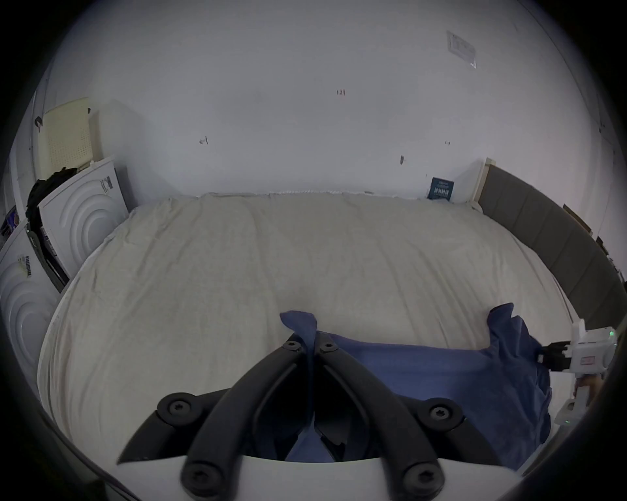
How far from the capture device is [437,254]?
18.34 inches

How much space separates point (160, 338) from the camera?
23.9 centimetres

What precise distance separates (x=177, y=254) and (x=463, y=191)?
57.42 inches

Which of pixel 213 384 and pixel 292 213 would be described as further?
pixel 292 213

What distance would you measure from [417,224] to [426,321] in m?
0.41

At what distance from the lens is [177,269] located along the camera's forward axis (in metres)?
0.38

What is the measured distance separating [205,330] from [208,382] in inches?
3.72

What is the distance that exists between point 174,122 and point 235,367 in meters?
1.06

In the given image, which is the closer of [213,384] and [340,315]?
[213,384]

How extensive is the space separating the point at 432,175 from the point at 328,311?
97.8 centimetres

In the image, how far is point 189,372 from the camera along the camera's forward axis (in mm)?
208

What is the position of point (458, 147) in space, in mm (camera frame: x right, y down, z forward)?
(817, -589, 727)

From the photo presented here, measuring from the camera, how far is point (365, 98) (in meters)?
0.62

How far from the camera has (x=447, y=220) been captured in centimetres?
65.7

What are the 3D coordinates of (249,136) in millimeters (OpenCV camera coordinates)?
(-295, -523, 710)

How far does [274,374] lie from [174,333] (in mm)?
318

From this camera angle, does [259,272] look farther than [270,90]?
No

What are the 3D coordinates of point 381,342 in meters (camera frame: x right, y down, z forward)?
(0.114, 0.153, 0.275)

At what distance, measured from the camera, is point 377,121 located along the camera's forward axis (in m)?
0.69

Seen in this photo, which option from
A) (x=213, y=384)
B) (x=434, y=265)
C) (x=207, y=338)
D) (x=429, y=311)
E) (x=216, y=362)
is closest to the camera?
(x=213, y=384)

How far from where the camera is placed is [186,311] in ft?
0.96

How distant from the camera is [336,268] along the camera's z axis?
408 millimetres

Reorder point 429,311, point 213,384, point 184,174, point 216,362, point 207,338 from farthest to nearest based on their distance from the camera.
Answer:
point 184,174, point 429,311, point 207,338, point 216,362, point 213,384
